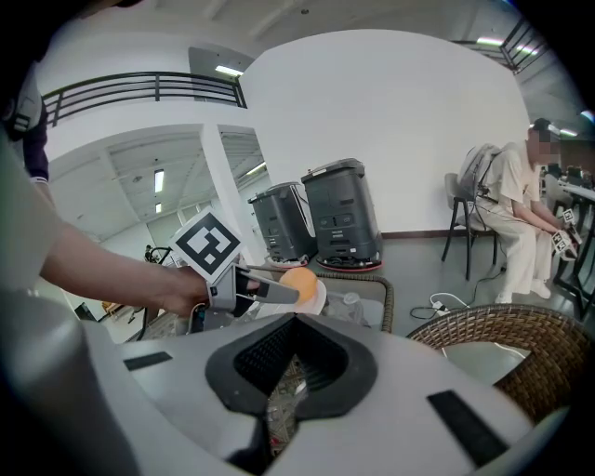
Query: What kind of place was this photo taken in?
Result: It was taken indoors, in a large room with white walls, a grey floor and a railed upper level.
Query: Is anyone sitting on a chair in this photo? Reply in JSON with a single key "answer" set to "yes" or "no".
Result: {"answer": "yes"}
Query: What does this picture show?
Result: A fisheye view past a gripper's dark jaws shows an arm with a second gripper and a black-and-white square marker reaching by a round orange object, with two dark wheeled machines against a white wall and a seated person on the right.
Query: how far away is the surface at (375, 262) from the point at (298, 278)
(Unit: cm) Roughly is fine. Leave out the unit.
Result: 124
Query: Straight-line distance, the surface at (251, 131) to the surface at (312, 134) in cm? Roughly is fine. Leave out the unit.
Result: 123
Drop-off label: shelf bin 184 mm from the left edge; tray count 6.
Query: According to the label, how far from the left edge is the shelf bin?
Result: The label puts the shelf bin 184 mm from the left edge.
